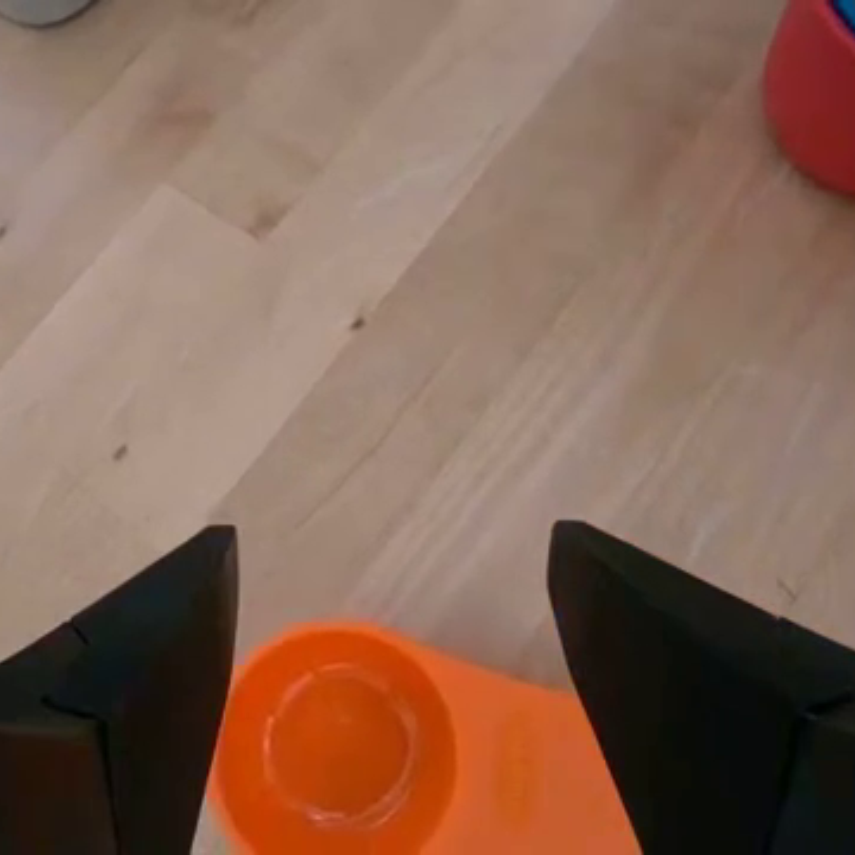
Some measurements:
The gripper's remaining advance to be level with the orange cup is 5.7 cm.
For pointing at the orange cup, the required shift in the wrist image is down.
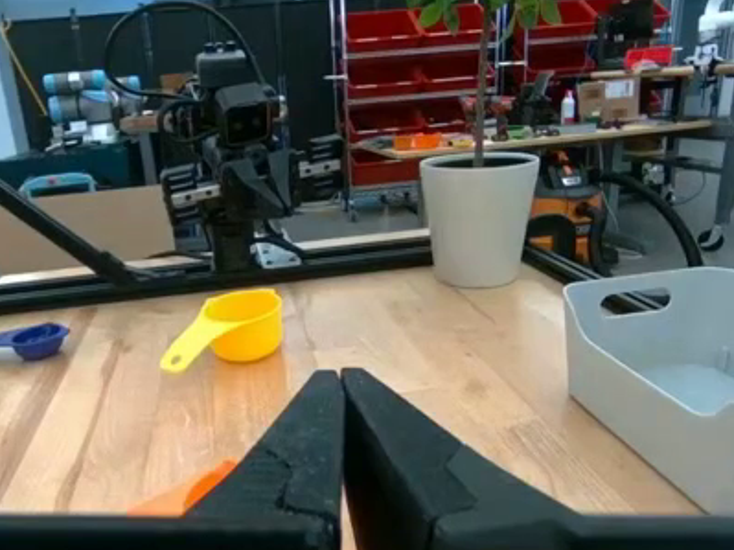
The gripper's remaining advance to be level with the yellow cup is 39.3 cm.
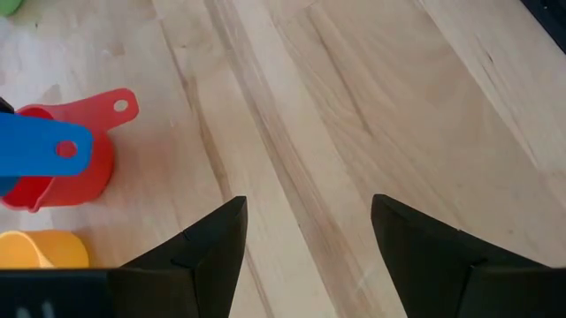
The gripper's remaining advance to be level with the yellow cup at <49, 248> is 9.1 cm.
